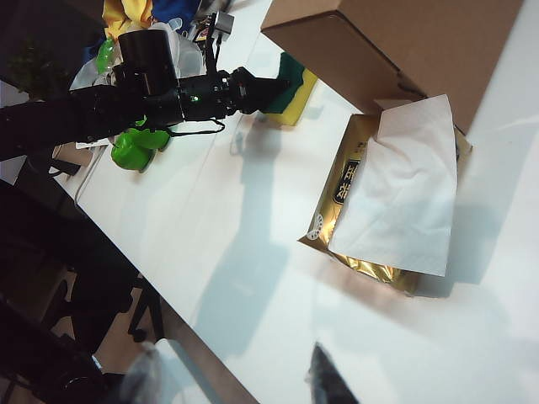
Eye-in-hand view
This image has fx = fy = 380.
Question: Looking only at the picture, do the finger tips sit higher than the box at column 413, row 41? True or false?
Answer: false

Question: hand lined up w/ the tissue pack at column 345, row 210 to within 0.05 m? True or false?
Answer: false

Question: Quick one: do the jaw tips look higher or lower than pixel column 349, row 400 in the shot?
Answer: higher

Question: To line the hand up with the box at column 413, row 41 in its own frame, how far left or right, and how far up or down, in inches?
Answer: right: 3.9 in, up: 1.4 in

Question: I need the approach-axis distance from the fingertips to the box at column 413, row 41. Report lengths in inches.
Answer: 8.8 in

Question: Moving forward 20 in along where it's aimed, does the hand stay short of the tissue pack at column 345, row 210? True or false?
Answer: false

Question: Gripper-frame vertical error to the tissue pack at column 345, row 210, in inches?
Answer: down: 3.6 in

